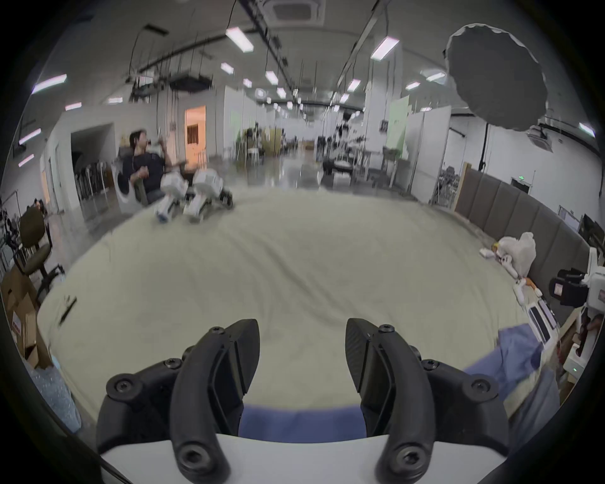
Give me the direct distance from the spot at x=288, y=141 to the spot at x=349, y=168.
a) 1.9m
b) 7.0m
c) 3.6m
d) 1.0m
c
If I'm looking through this camera, how far away is the spot at x=434, y=146?
a) 2.1m
b) 0.4m
c) 0.7m
d) 1.2m
a
Give the depth of the spot at x=349, y=168 relative to the camera.
a) 3.6m
b) 2.1m
c) 6.3m
a
I want to know how far the spot at x=236, y=316 is from the spot at x=434, y=146.
a) 3.3m
b) 7.1m
a
